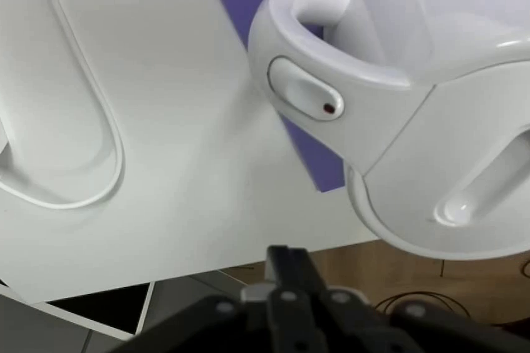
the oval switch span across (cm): 1.5
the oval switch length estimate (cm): 3.9
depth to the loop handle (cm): 21.3
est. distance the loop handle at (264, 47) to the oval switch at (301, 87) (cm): 2.8
